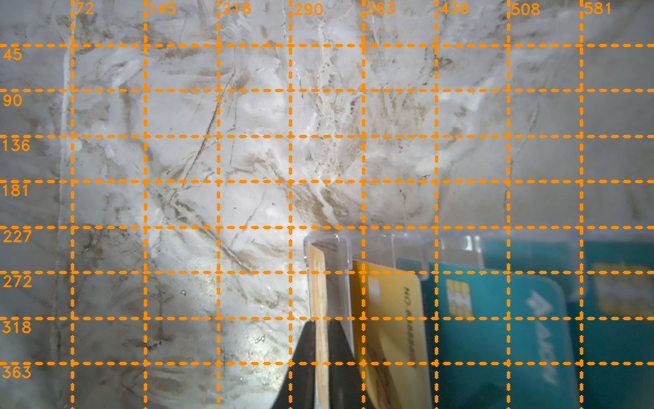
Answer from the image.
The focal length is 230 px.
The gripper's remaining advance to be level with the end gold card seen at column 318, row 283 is 0.046 m.
